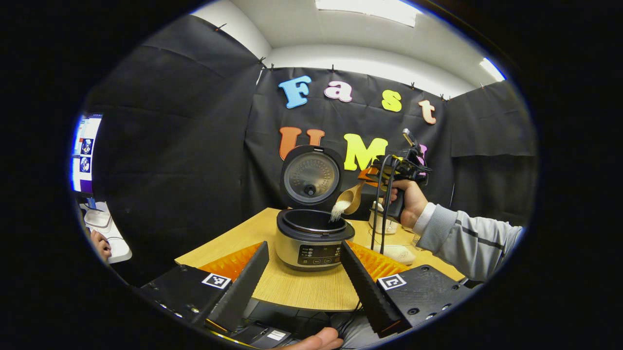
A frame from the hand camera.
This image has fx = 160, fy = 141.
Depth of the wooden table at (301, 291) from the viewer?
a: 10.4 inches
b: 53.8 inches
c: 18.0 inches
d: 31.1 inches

a

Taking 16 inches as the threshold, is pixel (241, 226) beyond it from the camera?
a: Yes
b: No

a

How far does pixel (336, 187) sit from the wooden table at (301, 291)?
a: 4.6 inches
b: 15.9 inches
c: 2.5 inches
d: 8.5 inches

b

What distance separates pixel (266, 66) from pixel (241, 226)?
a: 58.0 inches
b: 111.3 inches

a

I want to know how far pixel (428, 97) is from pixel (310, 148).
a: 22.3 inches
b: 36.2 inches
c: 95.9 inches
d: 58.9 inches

d

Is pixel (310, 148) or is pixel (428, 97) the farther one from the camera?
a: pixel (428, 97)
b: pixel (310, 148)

a

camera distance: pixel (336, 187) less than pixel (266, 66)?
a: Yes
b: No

a

